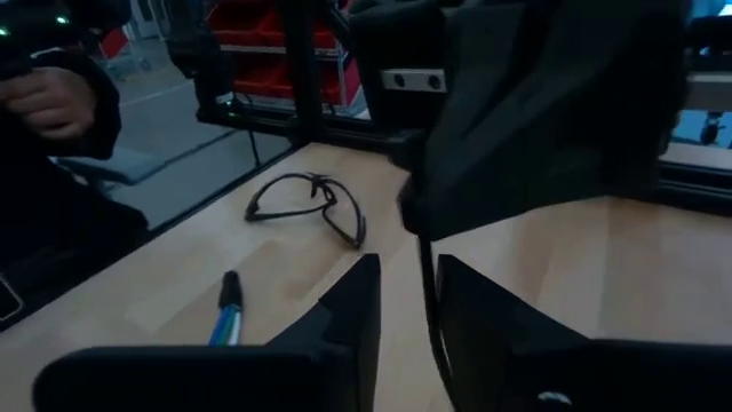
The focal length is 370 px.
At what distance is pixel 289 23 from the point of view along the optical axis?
1.674ft

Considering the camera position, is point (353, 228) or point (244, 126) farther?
point (244, 126)

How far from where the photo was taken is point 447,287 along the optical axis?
0.09 m

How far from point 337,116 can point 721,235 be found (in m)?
0.49

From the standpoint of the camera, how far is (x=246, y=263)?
358 millimetres

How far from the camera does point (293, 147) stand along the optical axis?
0.59 meters

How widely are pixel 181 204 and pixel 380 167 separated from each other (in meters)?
0.26

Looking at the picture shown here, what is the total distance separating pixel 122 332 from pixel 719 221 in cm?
55.6

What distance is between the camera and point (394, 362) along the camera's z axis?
261 mm

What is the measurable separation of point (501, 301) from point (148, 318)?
12.72 inches

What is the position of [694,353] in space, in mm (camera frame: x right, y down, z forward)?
(31, 13, 34)

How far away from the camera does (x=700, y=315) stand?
0.894 feet

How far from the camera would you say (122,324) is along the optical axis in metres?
0.30

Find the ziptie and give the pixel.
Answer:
(427, 291)

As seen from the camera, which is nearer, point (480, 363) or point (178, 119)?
point (480, 363)

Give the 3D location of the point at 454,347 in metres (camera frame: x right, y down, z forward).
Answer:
(0.020, 0.032, 0.086)

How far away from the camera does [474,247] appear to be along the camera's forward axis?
0.35 metres

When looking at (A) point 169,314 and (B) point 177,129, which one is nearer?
(A) point 169,314
